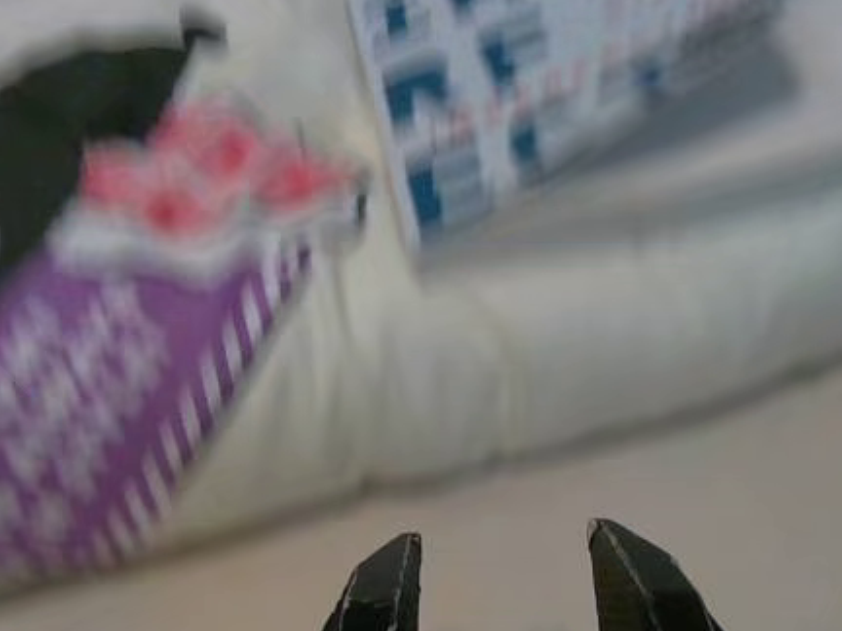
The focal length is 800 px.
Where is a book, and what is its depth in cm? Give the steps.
Location: (511, 69)
Endpoints: (379, 114), (775, 17)
Size in the image = sqrt((775 - 379)^2 + (114 - 17)^2) = 408 px
Physical size ≈ 13.0 cm
Depth = focal length * physical size / size in the image = 800 * 13.0 / 408 = 25.5 cm
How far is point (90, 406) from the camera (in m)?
0.217
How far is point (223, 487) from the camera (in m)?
0.241
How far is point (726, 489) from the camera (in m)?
0.271
